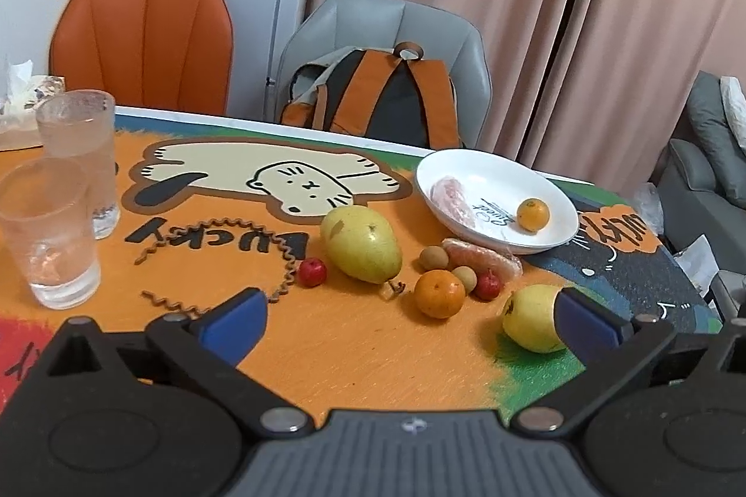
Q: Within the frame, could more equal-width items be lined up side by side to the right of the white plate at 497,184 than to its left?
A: No.
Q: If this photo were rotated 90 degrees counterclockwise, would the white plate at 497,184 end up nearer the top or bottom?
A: Top.
